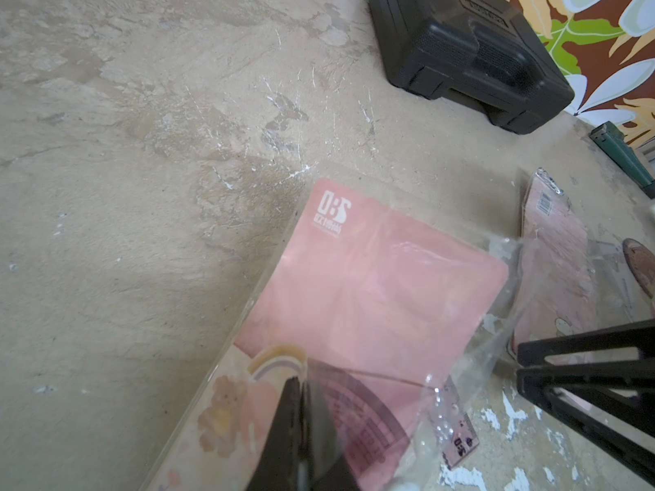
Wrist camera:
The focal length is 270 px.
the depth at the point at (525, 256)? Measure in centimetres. 27.9cm
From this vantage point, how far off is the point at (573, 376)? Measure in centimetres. 16.5cm
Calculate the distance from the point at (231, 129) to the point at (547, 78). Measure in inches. 14.0in
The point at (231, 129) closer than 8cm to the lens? no
